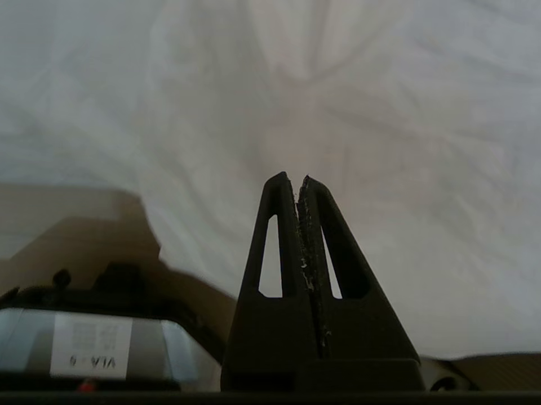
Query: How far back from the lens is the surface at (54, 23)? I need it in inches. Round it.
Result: 6 inches
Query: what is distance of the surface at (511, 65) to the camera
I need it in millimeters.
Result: 144 millimeters
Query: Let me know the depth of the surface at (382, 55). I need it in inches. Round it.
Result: 6 inches
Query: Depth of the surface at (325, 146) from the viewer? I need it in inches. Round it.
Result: 7 inches
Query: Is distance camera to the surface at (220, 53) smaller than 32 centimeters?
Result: yep
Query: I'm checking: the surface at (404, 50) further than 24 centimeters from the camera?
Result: nope
